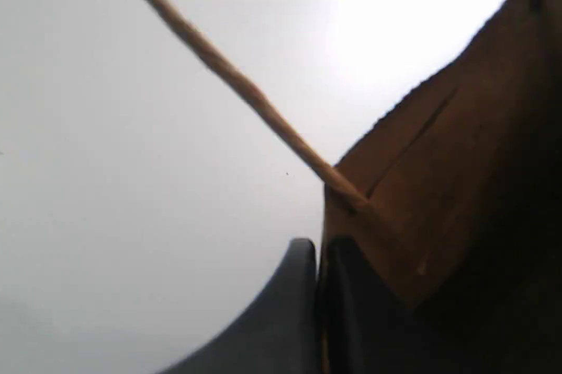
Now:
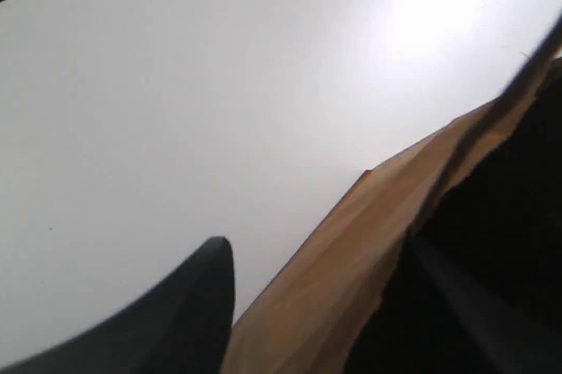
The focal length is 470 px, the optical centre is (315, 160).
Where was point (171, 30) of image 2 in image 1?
out of view
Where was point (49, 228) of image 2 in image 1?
[0, 153]
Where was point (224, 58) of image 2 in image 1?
out of view
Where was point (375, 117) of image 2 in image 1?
[352, 58]
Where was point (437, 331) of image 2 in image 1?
on the gripper
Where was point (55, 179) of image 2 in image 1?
[6, 103]
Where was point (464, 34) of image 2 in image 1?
out of view
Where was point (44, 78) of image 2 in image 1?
out of view
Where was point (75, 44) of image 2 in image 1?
out of view
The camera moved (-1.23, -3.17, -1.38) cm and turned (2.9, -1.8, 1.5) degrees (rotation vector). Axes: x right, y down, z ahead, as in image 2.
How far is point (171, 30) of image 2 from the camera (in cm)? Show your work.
In image 1: out of view, so can't triangulate
Depth: about 41.9 cm
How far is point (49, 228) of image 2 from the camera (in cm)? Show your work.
In image 1: (0, 153)
Lens distortion: small
Corrected for the turn = (0, 153) rotated by (-2.9, 1.8, -1.5) degrees = (21, 185)
Disparity in y = 185 - 228 = -43 px
Pixels from centre = 185 - 160 = 25 px
Depth = (focal length * move down - pixels from centre * move ahead) / disparity = (470 * (-3.17) - 25 * (-1.38)) / (-43) = (-1489.9 - (-34.5)) / (-43) = -1455.4 / (-43) = 33.8 cm
